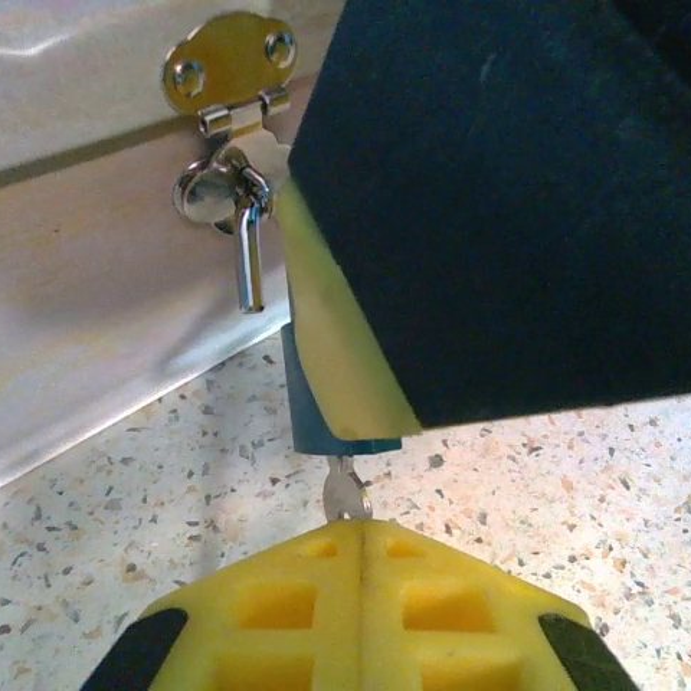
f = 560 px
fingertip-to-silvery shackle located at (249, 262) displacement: left: 19 mm; up: 42 mm; forward: 23 mm
